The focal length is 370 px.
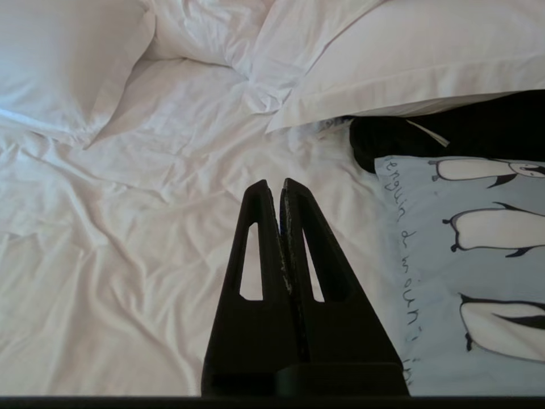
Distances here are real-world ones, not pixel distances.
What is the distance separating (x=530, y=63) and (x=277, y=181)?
1.300 ft

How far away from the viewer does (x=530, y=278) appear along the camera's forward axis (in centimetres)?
34.8

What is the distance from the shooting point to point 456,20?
55.2cm

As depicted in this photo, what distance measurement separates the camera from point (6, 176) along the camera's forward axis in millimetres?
642

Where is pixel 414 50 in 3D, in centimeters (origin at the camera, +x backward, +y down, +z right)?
(-57.1, -23.6, 21.6)

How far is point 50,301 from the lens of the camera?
473 mm

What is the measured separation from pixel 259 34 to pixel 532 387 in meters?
0.792

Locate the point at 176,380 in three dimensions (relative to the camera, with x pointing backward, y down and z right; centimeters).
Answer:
(-41.2, 20.2, -11.0)

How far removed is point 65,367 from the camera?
415 millimetres

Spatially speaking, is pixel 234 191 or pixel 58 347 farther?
pixel 234 191

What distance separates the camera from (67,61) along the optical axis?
0.739 m

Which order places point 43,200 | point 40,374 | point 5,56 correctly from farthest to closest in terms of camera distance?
point 5,56, point 43,200, point 40,374

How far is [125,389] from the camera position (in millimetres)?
403

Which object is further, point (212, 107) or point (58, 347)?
point (212, 107)

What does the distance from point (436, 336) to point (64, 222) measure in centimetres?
54.0

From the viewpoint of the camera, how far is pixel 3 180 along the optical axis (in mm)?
635

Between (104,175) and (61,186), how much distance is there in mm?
75
